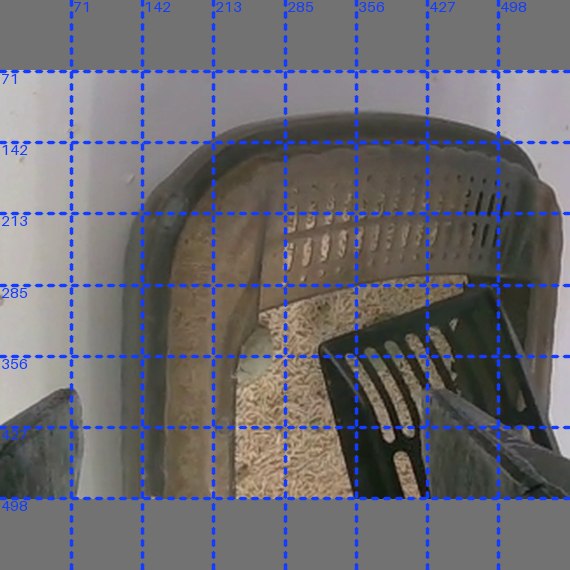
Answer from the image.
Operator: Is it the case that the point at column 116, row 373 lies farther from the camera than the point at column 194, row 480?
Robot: yep
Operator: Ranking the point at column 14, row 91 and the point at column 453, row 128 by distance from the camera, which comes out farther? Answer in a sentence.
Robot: Of the point at column 14, row 91 and the point at column 453, row 128, the camera is farther from the point at column 453, row 128.
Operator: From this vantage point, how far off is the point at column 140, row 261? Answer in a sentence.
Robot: From the lens, the point at column 140, row 261 is about 25.0 centimeters away.
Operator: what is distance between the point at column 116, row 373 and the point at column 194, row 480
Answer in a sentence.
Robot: The Euclidean distance from the point at column 116, row 373 to the point at column 194, row 480 measures 8.2 centimeters.
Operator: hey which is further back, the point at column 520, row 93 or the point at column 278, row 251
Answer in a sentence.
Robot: Seen from the camera, of the point at column 520, row 93 and the point at column 278, row 251 the further one is the point at column 520, row 93.
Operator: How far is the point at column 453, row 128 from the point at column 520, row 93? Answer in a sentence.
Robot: From the point at column 453, row 128 to the point at column 520, row 93 it is 16.3 centimeters.
